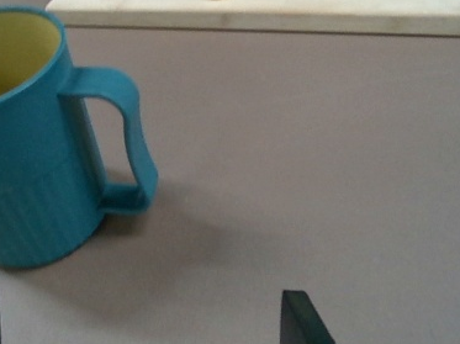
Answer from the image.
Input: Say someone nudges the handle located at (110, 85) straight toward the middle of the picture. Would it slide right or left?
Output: right
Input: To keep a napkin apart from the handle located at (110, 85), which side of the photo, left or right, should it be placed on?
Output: right
